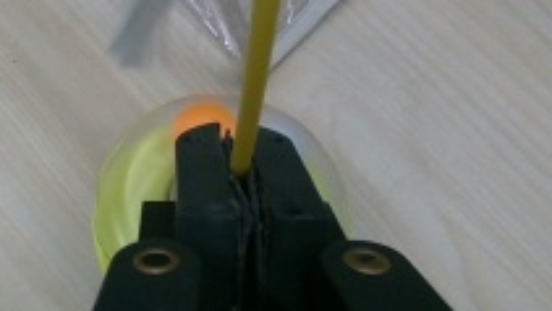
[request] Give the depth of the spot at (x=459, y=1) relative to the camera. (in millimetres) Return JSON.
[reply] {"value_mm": 297}
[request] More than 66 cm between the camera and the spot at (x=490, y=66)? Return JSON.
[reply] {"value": false}
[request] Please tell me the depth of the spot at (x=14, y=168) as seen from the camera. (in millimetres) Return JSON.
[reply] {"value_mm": 250}
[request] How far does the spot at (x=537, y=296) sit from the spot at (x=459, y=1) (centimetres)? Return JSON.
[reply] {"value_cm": 14.3}
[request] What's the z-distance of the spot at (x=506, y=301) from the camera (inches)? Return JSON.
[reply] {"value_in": 10.8}
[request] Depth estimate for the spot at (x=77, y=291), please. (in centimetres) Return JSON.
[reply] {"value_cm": 24.5}
